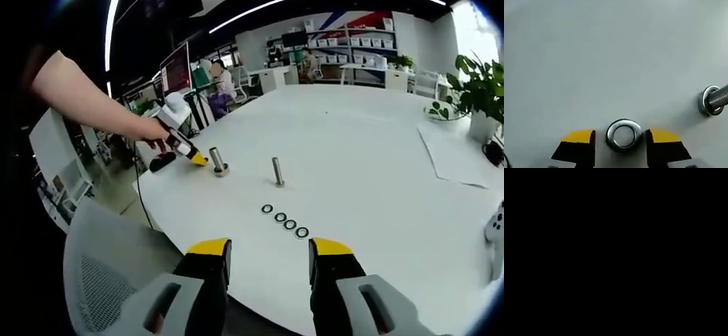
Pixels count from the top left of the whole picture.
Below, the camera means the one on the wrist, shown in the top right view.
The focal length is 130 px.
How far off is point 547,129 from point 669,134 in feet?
0.424

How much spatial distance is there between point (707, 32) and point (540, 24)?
29.8cm

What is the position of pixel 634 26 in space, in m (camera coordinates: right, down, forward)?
(0.027, -0.084, 0.176)

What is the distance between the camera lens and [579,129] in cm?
13.2

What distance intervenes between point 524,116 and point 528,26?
17.2cm

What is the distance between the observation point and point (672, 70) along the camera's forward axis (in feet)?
0.492

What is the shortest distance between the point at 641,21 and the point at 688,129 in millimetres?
164

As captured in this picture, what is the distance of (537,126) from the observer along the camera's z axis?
0.436 feet

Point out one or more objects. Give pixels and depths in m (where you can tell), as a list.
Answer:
- thick threaded steel stud (727, 95): 0.089 m
- shiny flat steel ring washer (623, 135)
- white round table (617, 28): 0.176 m

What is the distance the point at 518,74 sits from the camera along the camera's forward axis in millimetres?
158

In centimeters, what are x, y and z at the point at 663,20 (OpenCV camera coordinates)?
(7.6, -10.0, 18.0)

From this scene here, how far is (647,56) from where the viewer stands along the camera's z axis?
158mm

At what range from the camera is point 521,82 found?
0.153m

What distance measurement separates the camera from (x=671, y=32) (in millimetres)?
171

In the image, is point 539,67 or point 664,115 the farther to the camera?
point 539,67

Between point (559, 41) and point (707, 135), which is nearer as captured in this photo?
point (707, 135)

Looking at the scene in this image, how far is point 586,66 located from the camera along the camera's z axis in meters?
0.157

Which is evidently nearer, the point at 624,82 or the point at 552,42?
the point at 624,82
